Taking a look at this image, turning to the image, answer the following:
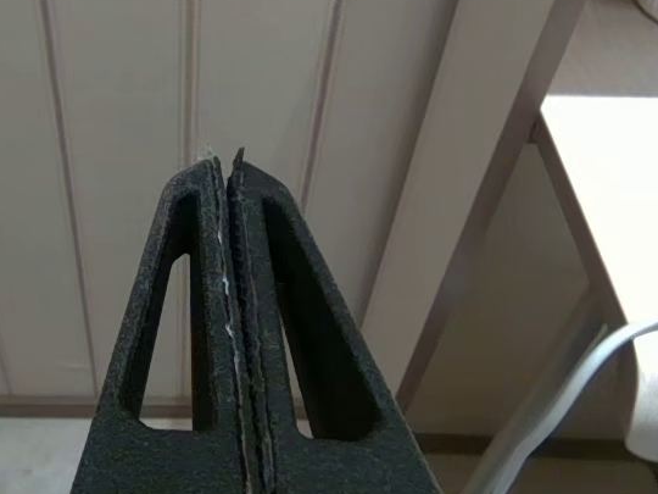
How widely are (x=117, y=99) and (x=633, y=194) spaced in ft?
1.381

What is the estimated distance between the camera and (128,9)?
622mm

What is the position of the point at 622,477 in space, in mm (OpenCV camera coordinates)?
(426, 345, 1324)

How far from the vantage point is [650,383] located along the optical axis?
444 millimetres

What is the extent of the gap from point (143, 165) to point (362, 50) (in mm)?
241

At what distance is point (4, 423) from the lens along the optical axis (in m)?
1.173

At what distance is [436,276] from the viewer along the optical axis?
2.286 ft

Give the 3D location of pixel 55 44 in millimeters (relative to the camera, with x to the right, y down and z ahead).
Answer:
(-231, -173, 640)

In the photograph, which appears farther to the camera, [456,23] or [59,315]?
[59,315]

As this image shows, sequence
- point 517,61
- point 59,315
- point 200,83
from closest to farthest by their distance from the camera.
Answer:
point 517,61, point 200,83, point 59,315

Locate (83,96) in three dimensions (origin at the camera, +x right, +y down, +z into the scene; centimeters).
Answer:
(-22.1, -13.6, 68.9)

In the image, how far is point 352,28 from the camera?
657 mm

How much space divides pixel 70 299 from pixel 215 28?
17.39 inches

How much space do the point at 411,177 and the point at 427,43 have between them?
0.150 metres

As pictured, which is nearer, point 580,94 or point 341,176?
point 580,94

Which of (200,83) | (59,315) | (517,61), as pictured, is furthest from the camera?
(59,315)

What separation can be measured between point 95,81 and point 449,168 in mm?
309

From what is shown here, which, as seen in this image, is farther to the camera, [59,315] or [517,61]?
[59,315]

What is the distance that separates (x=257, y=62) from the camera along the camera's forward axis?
26.69 inches

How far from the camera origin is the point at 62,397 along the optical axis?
3.723 ft

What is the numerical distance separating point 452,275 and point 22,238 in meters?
0.465

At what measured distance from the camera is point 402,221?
81.9 centimetres

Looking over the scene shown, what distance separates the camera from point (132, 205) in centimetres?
80.9
